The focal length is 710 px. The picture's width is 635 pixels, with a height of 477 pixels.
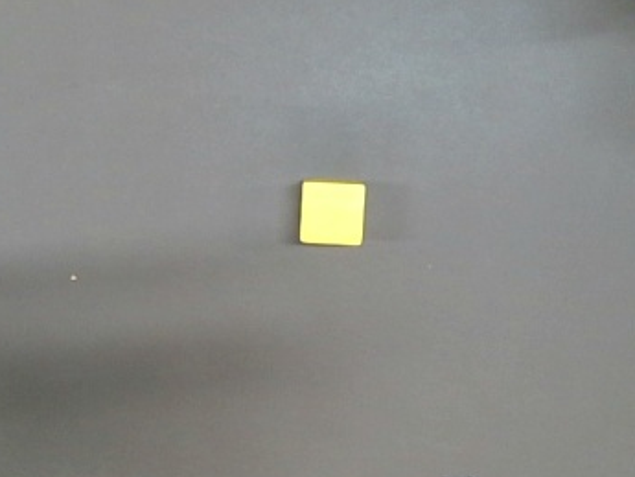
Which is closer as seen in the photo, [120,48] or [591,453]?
[120,48]

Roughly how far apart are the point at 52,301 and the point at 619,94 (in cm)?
52.1

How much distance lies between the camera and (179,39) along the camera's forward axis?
59.7 centimetres

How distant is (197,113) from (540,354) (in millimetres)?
366

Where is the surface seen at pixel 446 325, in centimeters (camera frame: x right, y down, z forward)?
(11.2, 7.6, 63.3)

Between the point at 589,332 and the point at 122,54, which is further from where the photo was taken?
the point at 589,332

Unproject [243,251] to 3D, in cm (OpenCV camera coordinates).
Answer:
(-6.5, 1.1, 62.1)

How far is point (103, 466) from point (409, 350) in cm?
29.8

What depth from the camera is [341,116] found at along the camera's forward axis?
60.8cm

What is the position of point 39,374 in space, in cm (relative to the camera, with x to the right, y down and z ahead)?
(-25.2, 12.3, 63.2)

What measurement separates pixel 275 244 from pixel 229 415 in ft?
0.53

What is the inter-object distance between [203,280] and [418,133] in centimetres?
22.5

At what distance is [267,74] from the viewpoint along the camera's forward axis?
0.60 meters

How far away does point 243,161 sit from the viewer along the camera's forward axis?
2.006 feet

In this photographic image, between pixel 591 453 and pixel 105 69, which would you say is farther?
pixel 591 453

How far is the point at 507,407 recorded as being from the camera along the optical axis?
64.4 cm

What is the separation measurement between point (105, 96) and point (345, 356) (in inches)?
12.11

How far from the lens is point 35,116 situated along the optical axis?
23.72 inches

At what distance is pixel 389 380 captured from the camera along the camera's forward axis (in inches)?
25.13

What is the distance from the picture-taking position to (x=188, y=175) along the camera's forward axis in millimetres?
612

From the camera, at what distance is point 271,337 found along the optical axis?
2.072ft
